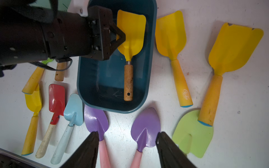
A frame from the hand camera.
[request] Up or down, and how much, to bring the fingers in line with the yellow shovel @ (x=131, y=27) in the wrist camera picture? I need it in inches.
[reply] up 3.9 in
[request] Determine whether the storage box @ (x=93, y=78) is within 10 in of the end-effector fingertips.
[reply] yep
[request] How far does the hand need to go straight ahead to be even with the yellow shovel @ (x=131, y=27)? I need it in inches.
[reply] 7.8 in
